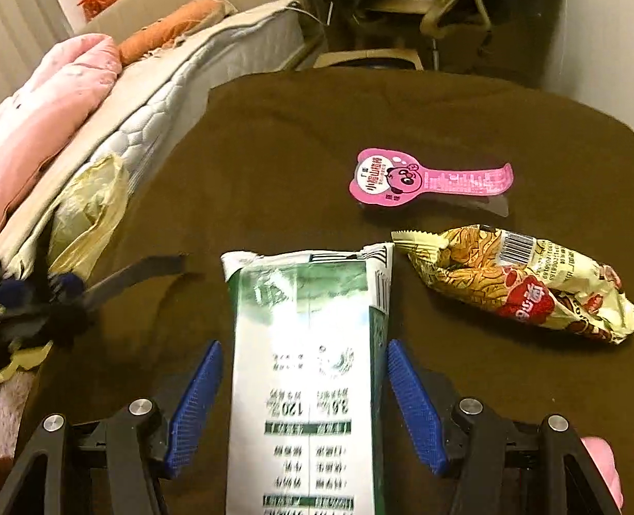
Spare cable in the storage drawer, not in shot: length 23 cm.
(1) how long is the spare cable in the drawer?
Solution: The spare cable is 23 cm long.
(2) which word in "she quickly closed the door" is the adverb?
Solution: The adverb is "quickly".
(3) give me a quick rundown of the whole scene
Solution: A gripper with blue pads is reaching toward a white and green carton on a dark brown surface. A pink spoon-shaped package and a shiny yellow snack packet lie further back. Behind them on the left is a mattress with pink bedding on it.
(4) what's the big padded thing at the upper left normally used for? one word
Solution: Sleeping
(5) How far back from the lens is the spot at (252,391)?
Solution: 0.107 meters.
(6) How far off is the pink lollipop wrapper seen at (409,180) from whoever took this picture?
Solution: 0.177 meters.
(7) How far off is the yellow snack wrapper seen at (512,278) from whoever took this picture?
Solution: 0.118 meters.
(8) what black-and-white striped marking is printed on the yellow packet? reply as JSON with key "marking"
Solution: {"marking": "barcode"}
